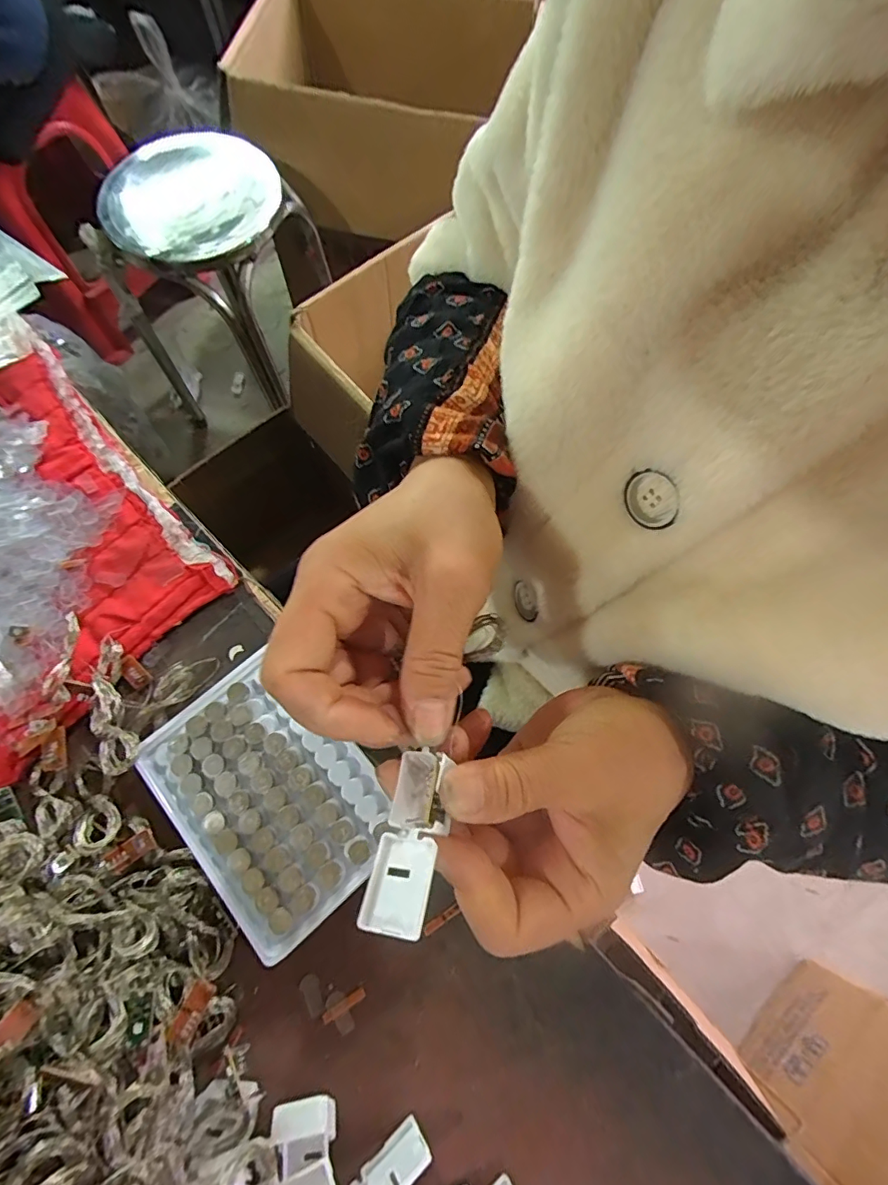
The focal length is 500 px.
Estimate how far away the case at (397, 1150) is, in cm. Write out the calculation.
Edge pixels: (414, 1117), (353, 1184)
Actual size ≈ 4.0 cm
Size in the image = √((414 − 353)² + (1184 − 1117)²) = 91 px
Distance = focal length × actual size / size in the image = 500 × 4.0 / 91 = 22.0 cm
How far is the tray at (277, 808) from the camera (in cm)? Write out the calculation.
Edge pixels: (189, 705), (346, 900)
Actual size ≈ 13.3 cm
Size in the image = √((346 − 189)² + (900 − 705)²) = 250 px
Distance = focal length × actual size / size in the image = 500 × 13.3 / 250 = 26.6 cm
